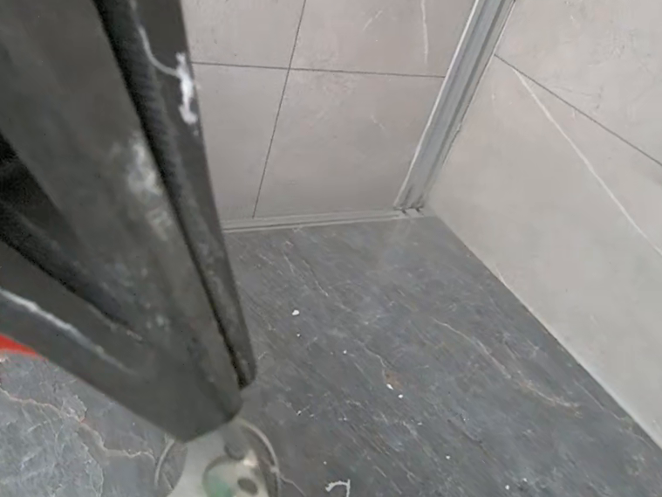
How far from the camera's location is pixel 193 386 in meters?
0.094

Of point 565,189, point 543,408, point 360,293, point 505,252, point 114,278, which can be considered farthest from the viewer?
point 505,252

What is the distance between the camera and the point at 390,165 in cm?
95.8

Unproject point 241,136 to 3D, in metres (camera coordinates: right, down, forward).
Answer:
(-0.127, -0.141, 0.789)

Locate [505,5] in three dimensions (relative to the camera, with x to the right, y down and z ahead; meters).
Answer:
(0.235, -0.315, 0.854)

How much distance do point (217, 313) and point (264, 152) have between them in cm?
73.9

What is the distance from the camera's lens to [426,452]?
0.576m

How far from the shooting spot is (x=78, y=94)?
7.2 cm

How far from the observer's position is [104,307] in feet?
0.316

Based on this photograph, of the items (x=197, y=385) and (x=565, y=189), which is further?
(x=565, y=189)

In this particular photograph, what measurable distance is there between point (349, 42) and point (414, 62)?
122 millimetres

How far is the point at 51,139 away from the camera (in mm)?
71

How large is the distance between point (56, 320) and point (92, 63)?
0.041m

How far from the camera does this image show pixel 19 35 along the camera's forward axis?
65mm

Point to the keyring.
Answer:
(222, 493)

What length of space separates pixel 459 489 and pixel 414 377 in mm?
126

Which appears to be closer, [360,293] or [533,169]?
[360,293]

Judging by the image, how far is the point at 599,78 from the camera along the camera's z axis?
755 millimetres
